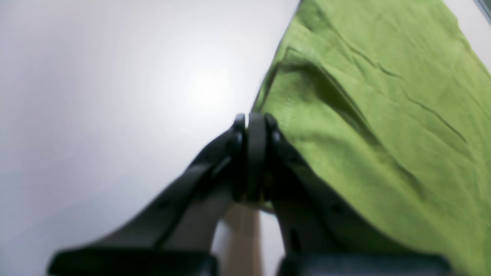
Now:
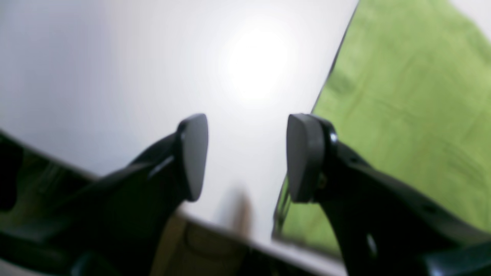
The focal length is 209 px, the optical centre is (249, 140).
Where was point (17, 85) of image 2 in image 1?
out of view
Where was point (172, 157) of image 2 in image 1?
on the gripper
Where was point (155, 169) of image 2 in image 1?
on the gripper
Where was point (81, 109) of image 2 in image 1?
out of view
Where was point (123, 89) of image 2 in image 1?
out of view
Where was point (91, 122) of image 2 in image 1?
out of view
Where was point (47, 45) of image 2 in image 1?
out of view
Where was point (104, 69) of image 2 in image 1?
out of view
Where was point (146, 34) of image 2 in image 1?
out of view
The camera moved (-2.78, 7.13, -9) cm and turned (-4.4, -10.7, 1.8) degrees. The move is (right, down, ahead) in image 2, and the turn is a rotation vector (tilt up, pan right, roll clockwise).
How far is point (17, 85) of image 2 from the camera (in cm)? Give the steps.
Match in image 1: out of view, so can't triangulate
Depth ≈ 17.0 cm
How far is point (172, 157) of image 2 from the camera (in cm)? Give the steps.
Match in image 1: it moves with the camera, so can't triangulate
Depth ≈ 7.9 cm
